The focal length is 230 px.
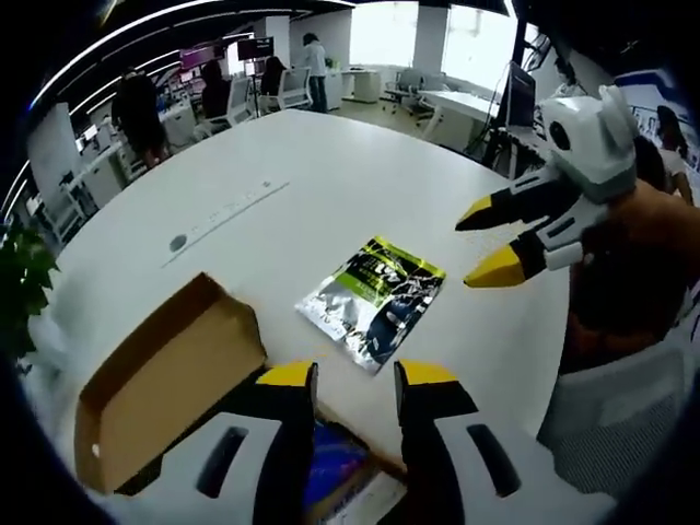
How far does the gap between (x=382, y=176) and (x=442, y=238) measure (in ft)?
0.65

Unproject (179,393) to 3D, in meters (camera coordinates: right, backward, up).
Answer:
(-0.185, -0.156, -0.137)

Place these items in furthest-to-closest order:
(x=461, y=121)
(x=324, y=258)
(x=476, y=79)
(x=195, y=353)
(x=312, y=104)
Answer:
(x=476, y=79) → (x=312, y=104) → (x=461, y=121) → (x=324, y=258) → (x=195, y=353)

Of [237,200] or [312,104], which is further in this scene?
[312,104]

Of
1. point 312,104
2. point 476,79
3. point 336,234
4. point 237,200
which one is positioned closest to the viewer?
point 336,234

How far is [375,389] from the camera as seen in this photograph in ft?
0.68

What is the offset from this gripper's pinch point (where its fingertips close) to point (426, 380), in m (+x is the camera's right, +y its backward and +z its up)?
(0.032, 0.036, -0.001)

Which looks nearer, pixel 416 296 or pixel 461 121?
pixel 416 296

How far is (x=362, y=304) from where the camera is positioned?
268 mm

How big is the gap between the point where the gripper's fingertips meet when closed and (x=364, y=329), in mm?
127

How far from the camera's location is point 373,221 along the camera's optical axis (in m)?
0.37

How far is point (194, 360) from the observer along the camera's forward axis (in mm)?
186

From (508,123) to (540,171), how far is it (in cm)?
55.6

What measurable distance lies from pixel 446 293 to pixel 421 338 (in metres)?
0.07

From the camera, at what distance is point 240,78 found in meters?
1.50

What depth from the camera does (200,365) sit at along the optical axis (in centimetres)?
18.3

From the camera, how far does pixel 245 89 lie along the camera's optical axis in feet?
5.61

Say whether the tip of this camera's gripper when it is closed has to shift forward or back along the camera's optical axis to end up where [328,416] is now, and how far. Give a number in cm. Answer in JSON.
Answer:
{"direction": "forward", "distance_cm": 6.4}

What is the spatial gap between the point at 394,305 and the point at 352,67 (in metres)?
5.44

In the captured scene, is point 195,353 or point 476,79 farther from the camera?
point 476,79

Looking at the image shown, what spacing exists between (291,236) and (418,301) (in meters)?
0.20

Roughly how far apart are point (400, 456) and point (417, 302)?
180 mm

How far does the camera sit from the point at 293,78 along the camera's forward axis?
203.3 cm

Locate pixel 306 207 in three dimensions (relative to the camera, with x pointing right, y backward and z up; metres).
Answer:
(-0.088, -0.385, 0.092)

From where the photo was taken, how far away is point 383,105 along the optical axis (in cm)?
383.7

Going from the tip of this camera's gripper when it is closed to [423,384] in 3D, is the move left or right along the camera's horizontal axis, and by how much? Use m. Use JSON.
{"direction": "right", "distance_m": 0.030}

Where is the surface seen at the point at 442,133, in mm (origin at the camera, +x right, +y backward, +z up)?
(1034, -2394, 1554)
